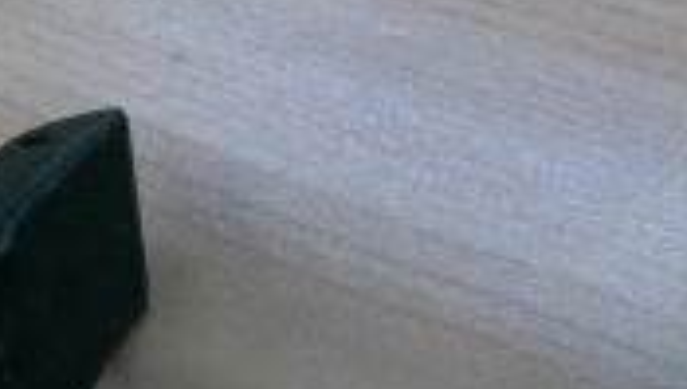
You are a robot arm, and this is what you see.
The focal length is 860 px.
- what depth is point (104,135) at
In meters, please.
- 0.085m
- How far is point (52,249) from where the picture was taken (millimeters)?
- 76mm
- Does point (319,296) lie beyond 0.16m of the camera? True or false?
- false
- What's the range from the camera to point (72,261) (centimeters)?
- 7.9cm
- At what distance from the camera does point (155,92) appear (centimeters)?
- 11.4cm
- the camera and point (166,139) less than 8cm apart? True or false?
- false
